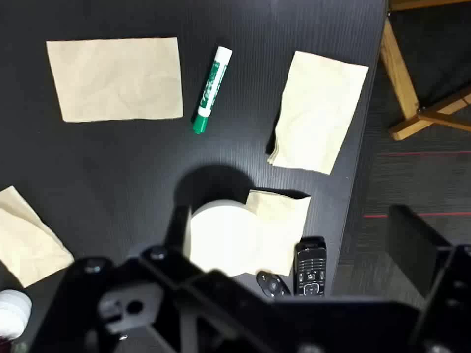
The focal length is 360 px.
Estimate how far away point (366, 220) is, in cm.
165.9
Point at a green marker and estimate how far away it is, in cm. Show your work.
Position in the image: (223, 53)
Edge pixels: (197, 133), (225, 47)
Span in the image = sqrt((225 - 197)**2 + (133 - 47)**2) = 90 px
Physical span ~ 11.9 cm
Depth = focal length * physical span / span in the image = 360 * 11.9 / 90 = 47.6 cm
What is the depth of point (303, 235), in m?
0.610
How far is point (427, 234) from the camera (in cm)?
12.9
